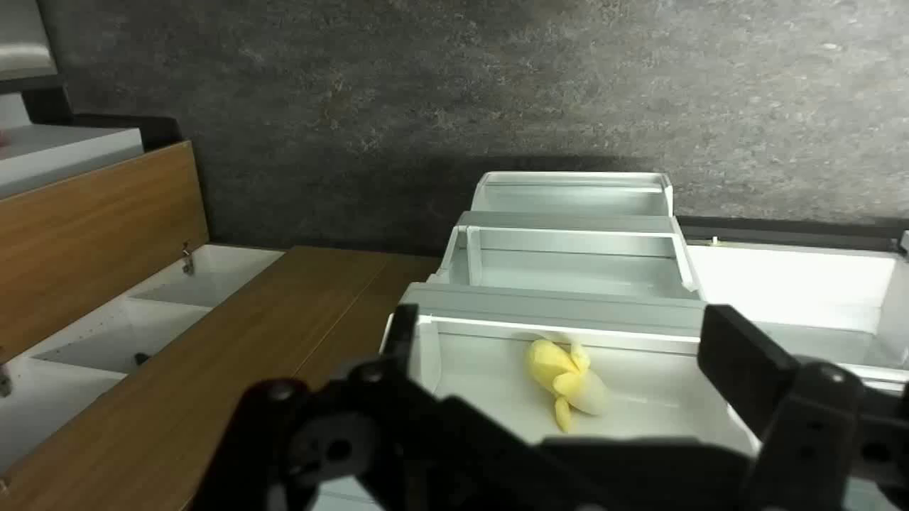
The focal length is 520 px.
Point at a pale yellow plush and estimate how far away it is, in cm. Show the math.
Pixel: (559, 370)
Opposite edges: (546, 339), (585, 412)
Size in pixels = √((585 − 546)² + (412 − 339)²) = 83 px
Physical size ≈ 10.9 cm
Depth = focal length × physical size ÷ size in pixels = 520 × 10.9 ÷ 83 = 68.3 cm
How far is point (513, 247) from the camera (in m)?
1.049
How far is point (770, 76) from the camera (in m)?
1.315
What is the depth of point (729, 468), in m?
0.089
